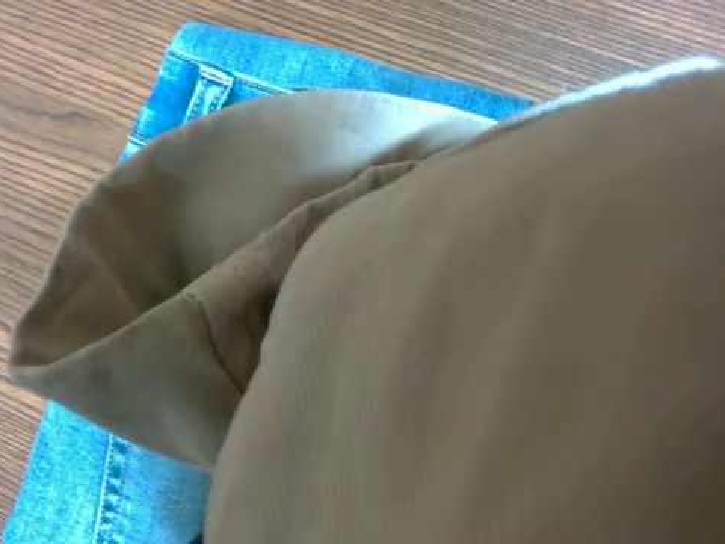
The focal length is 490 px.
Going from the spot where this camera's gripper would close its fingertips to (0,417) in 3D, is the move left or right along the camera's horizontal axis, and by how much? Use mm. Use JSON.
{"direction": "left", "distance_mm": 193}

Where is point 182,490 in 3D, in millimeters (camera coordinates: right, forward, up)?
(-84, 222, -102)

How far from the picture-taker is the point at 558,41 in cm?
25.2

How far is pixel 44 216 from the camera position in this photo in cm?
25.8

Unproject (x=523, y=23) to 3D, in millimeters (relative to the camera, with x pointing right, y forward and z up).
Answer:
(81, 253, 126)

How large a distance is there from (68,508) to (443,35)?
303 mm

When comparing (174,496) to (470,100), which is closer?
(174,496)

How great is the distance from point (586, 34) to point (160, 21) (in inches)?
8.74

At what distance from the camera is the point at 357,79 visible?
0.25m

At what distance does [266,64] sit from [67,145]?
0.12 m

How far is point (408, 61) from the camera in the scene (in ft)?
0.83

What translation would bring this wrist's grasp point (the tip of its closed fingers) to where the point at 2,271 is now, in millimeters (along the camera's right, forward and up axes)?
(-193, 164, 34)

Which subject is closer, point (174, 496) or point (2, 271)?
point (174, 496)

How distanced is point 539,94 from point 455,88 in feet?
0.14

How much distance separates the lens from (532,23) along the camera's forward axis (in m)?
0.25

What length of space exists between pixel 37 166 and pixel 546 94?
274 millimetres

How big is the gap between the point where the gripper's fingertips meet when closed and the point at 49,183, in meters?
0.25

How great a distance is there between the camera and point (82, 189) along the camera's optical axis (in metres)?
0.26

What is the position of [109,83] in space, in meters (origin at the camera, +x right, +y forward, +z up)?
(-0.138, 0.258, 0.103)

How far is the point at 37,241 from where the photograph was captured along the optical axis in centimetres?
25.8

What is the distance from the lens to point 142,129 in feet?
0.83

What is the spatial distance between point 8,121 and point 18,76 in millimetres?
26

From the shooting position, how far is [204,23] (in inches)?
10.12

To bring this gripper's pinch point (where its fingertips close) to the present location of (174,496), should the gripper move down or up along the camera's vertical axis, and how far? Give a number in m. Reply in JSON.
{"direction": "down", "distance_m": 0.071}
